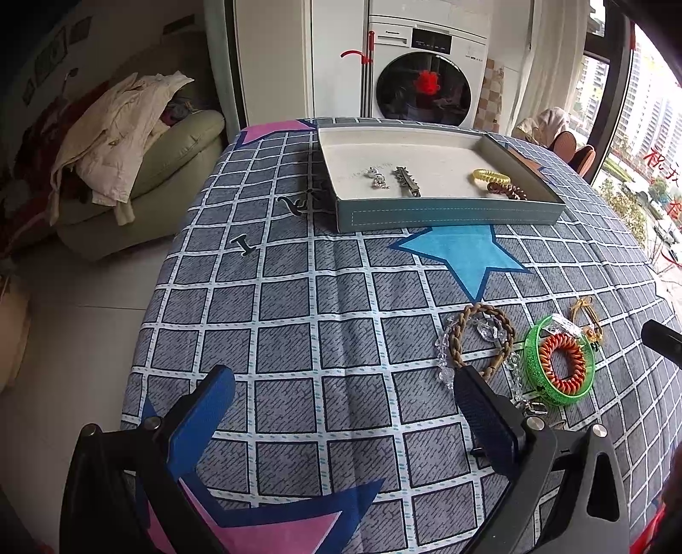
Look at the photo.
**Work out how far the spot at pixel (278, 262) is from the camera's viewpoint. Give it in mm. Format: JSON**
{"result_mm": 211}

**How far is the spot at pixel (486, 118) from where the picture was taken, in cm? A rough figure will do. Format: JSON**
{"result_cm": 108}

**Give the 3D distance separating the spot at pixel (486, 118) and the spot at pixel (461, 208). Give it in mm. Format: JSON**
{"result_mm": 1428}

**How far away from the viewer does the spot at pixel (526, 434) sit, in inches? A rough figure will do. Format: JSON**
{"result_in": 2}

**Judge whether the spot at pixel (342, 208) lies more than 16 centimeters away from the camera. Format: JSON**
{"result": true}

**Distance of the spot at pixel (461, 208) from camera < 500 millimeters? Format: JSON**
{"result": true}

